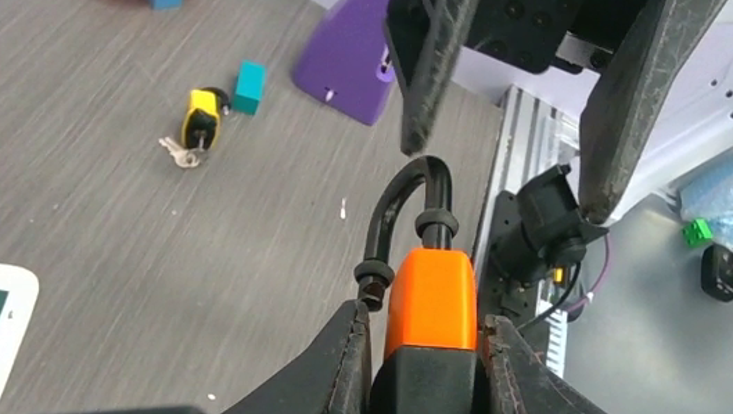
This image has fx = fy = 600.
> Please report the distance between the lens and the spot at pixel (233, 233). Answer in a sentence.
From the viewpoint of this photo, the spot at pixel (233, 233) is 22.9 inches away.
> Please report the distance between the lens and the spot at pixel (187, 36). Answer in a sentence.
From the viewpoint of this photo, the spot at pixel (187, 36) is 27.3 inches away.
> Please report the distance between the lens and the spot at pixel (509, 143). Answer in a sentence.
From the viewpoint of this photo, the spot at pixel (509, 143) is 31.5 inches away.
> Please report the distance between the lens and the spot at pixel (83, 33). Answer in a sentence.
From the viewpoint of this photo, the spot at pixel (83, 33) is 25.3 inches away.
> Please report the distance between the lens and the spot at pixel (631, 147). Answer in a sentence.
From the viewpoint of this photo, the spot at pixel (631, 147) is 5.8 inches away.
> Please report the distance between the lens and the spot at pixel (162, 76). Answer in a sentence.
From the viewpoint of this photo, the spot at pixel (162, 76) is 25.6 inches away.
